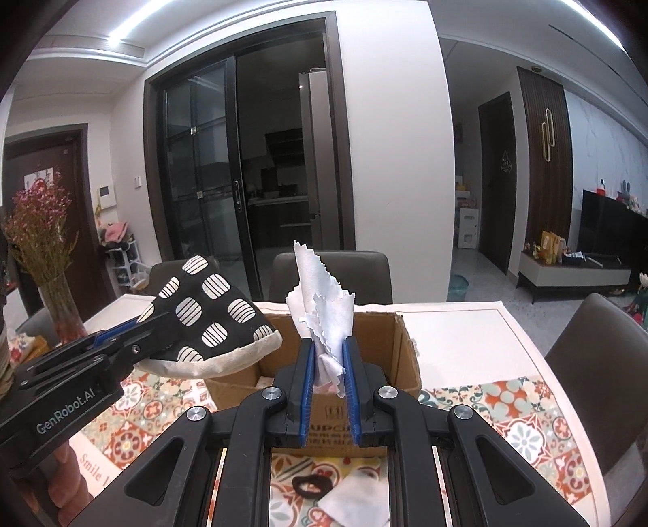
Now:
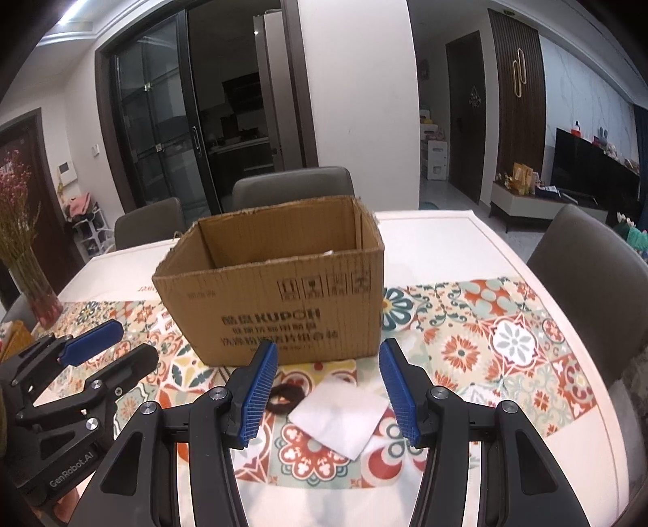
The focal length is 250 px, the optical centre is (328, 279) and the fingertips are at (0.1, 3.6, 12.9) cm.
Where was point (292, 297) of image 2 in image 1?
[336, 417]
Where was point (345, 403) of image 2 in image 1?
[367, 497]
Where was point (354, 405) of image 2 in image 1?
[374, 498]
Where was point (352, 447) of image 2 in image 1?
out of view
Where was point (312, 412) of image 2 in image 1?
[337, 501]
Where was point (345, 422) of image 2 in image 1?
[365, 512]
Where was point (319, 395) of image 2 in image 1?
[345, 488]
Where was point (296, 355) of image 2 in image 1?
[329, 452]
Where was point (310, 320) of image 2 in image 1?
[347, 432]
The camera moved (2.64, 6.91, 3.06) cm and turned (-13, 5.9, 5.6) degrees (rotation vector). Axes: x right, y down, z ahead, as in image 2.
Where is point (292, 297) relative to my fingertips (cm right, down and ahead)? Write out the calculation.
Same point in image 1: (336, 417)
Lens distortion: too large to triangulate
Depth by eye: about 22.3 cm
Right of the camera = (x - centre x) * depth / focal length = (292 - 328) * 22.3 / 250 = -3.2 cm
Down from the camera = (y - centre y) * depth / focal length = (297 - 279) * 22.3 / 250 = 1.6 cm
Offset = (right, down, depth) - fingertips = (-3.2, 1.6, 22.3) - (0.1, 3.6, 12.9) = (-3.3, -2.0, 9.4) cm
Is that point where the fingertips would close? no
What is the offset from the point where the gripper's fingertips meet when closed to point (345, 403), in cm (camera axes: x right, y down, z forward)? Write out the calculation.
Same point in image 1: (367, 497)
Lens distortion: too large to triangulate
Depth by eye: about 24.1 cm
Right of the camera: about 1.8 cm
Down from the camera: about 13.2 cm
Offset = (right, down, depth) - fingertips = (1.8, 13.2, 24.1) - (0.1, 3.6, 12.9) = (1.7, 9.6, 11.2) cm
Is that point where the fingertips would close? no
